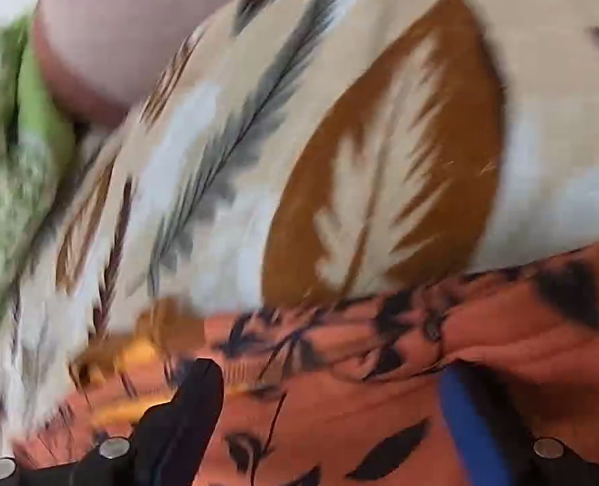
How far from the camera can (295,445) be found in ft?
0.415

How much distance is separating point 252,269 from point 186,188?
0.332ft

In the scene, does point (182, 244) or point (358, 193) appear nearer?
point (358, 193)

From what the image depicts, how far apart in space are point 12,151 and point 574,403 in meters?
0.611

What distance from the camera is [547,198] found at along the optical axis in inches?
4.50

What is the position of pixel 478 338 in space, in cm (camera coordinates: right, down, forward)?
(4.7, 2.5, 10.0)

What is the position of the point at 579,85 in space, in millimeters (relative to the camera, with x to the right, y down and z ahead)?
(96, -56, 113)

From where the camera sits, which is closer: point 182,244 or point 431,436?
point 431,436

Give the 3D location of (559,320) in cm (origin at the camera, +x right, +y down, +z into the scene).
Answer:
(6.4, 1.9, 8.7)

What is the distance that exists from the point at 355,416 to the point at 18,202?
1.700 feet

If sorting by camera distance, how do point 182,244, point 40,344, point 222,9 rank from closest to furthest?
1. point 182,244
2. point 222,9
3. point 40,344

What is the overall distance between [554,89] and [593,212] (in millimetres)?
49

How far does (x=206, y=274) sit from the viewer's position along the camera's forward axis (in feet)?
0.735

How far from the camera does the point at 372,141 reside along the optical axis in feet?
0.565

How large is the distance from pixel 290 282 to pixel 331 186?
0.046 metres

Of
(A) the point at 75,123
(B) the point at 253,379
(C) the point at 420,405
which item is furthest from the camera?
(A) the point at 75,123

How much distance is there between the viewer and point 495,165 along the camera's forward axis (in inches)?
5.12

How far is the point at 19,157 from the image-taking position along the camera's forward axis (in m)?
0.446

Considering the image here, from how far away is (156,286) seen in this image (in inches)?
10.13

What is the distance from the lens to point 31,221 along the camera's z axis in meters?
0.482

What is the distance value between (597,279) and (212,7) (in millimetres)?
419

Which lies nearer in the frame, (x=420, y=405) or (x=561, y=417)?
(x=561, y=417)

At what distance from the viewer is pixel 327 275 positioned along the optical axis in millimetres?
166
